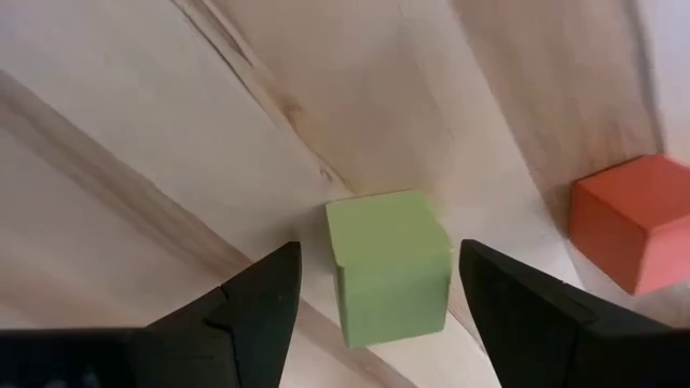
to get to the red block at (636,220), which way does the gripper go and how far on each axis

7.0 cm to the right, 1.4 cm up and 0.6 cm back.

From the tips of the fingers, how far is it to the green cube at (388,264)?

About 2.5 cm straight-line.

